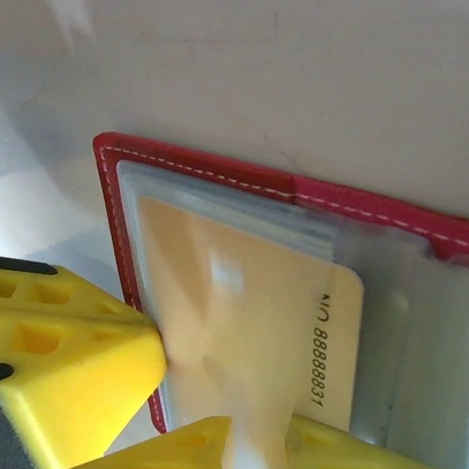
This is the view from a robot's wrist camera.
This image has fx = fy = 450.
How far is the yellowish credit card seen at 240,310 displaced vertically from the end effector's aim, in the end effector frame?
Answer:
up 0.027 meters
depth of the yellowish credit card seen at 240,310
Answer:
0.088 meters
